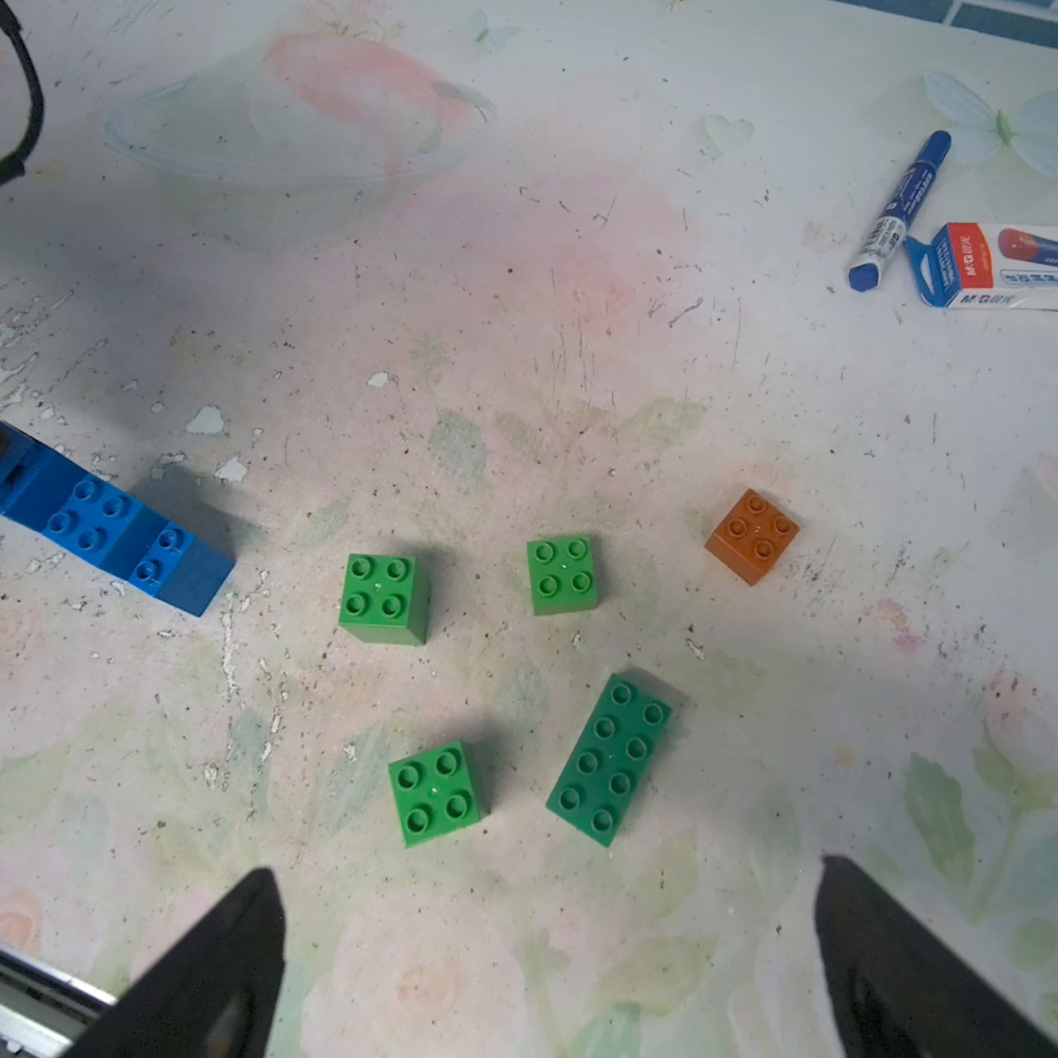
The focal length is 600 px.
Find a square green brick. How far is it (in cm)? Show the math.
Pixel: (436, 792)
Edges: (397, 805), (473, 783)
Size in the image = sqrt((473 - 397)^2 + (805 - 783)^2) = 79 px
Actual size ≈ 3.2 cm
Distance = focal length * actual size / size in the image = 600 * 3.2 / 79 = 24.3 cm
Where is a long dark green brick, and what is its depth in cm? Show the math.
Pixel: (611, 759)
Edges: (577, 743), (644, 777)
Size in the image = sqrt((644 - 577)^2 + (777 - 743)^2) = 75 px
Actual size ≈ 3.2 cm
Distance = focal length * actual size / size in the image = 600 * 3.2 / 75 = 25.6 cm
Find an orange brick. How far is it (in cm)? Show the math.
Pixel: (752, 536)
Edges: (728, 568), (777, 507)
Size in the image = sqrt((777 - 728)^2 + (568 - 507)^2) = 78 px
Actual size ≈ 3.7 cm
Distance = focal length * actual size / size in the image = 600 * 3.7 / 78 = 28.5 cm
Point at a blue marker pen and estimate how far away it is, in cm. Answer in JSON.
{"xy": [897, 210], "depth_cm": 35.3}
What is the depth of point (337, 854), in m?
0.270
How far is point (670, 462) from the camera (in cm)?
32.8
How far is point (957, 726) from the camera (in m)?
0.284
